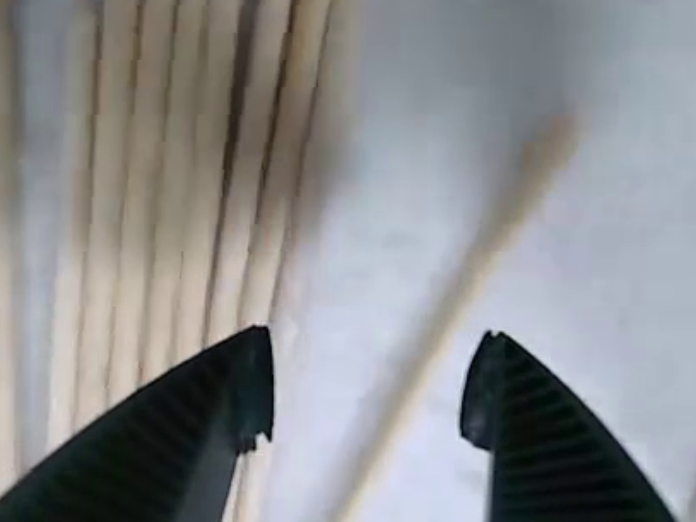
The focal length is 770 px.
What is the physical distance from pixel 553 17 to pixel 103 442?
0.110 meters

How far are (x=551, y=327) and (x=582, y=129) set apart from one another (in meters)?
0.043

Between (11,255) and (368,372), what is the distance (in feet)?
0.247

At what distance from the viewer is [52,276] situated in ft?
0.473

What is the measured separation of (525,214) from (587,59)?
33 mm

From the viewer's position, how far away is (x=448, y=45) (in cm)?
14.5

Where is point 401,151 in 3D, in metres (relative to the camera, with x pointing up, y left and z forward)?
(0.021, -0.010, 0.150)

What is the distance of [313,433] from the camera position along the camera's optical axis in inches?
6.58

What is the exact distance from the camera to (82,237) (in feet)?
0.470

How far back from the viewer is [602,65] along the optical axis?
15.2 cm

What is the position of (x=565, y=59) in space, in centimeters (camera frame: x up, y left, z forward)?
(3.9, -4.2, 15.0)

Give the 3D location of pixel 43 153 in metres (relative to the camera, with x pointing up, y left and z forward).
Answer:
(0.020, 0.055, 0.137)

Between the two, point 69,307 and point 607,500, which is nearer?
point 607,500

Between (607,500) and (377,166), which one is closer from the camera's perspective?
(607,500)

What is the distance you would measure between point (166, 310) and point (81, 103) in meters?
0.043

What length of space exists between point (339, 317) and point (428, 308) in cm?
1.9

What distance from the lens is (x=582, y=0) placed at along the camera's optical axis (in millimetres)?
147

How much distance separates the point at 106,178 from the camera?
140 mm

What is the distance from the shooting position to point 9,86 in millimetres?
131

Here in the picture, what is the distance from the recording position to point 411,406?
0.170 m

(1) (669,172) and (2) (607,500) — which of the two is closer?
(2) (607,500)
